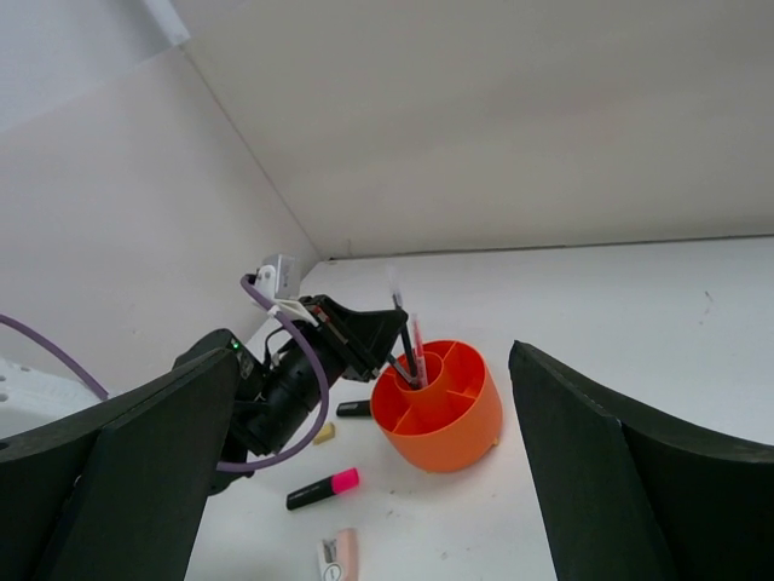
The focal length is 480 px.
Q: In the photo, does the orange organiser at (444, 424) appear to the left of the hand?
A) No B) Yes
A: A
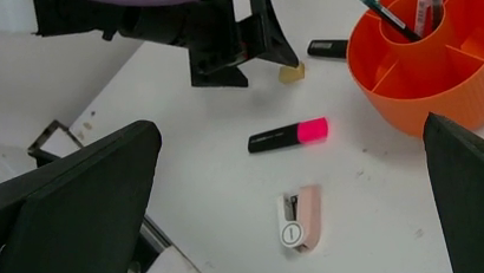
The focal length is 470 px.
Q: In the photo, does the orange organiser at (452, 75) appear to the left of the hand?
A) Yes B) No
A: B
